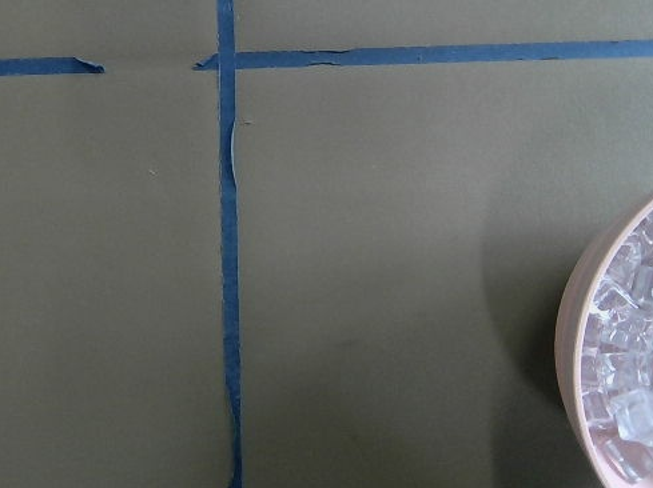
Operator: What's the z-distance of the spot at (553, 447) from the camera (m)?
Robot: ~0.383 meters
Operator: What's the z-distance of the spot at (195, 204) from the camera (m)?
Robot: ~0.368 meters
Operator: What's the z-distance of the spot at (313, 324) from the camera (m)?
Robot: ~0.375 meters
